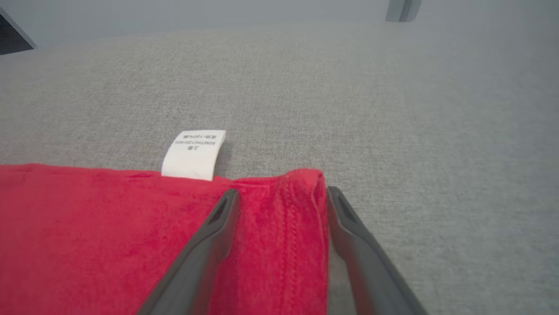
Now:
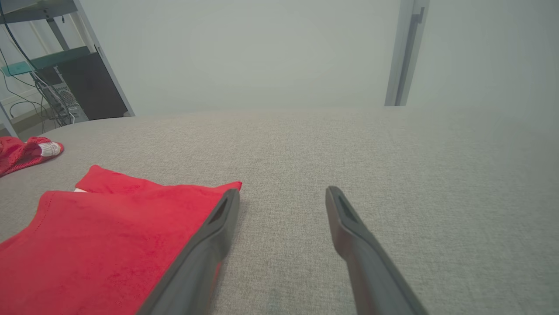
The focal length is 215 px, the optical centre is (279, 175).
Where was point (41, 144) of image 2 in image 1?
out of view
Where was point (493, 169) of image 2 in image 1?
out of view
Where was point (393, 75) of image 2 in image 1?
out of view
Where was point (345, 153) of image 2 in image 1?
[311, 162]
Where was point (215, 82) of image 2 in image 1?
out of view
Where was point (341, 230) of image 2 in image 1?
on the gripper
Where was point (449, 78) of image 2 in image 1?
out of view
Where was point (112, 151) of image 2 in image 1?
out of view
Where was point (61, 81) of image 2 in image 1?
out of view
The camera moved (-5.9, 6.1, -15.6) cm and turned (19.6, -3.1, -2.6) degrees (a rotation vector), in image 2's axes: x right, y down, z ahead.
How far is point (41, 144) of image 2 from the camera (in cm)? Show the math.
In image 1: out of view, so can't triangulate
Estimated depth ≈ 33.3 cm
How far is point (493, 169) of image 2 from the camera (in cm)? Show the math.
In image 1: out of view, so can't triangulate
Estimated depth ≈ 22.8 cm
